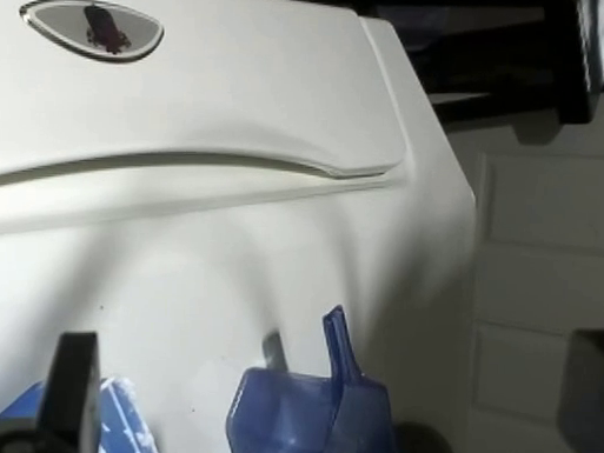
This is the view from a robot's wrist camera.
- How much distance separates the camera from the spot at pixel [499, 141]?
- Depth: 1.77 metres.
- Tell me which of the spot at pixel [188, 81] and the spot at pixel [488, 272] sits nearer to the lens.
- It's the spot at pixel [188, 81].
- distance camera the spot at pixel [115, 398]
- Somewhere near 0.33 metres.
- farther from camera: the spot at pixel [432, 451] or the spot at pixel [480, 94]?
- It would be the spot at pixel [480, 94].
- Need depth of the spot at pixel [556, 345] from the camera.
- Looks like 1.73 metres.
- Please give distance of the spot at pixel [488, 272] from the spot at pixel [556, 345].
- Approximately 0.19 metres.
